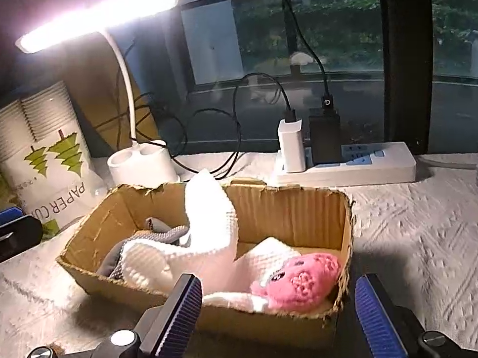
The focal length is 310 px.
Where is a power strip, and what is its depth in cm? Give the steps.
Position in the image: (380, 163)
Opposite edges: (273, 170), (414, 161)
Apparent span = sqrt((414 - 273)**2 + (170 - 161)**2) = 141 px
Real span ~ 19.0 cm
Distance from the camera = focal length * real span / apparent span = 310 * 19.0 / 141 = 41.8 cm
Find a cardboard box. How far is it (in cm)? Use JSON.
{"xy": [311, 219], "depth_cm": 28.6}
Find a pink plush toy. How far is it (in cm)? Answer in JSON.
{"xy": [306, 279], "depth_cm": 22.1}
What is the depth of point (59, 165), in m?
0.352
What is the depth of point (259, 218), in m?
0.302
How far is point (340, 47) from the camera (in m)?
0.464
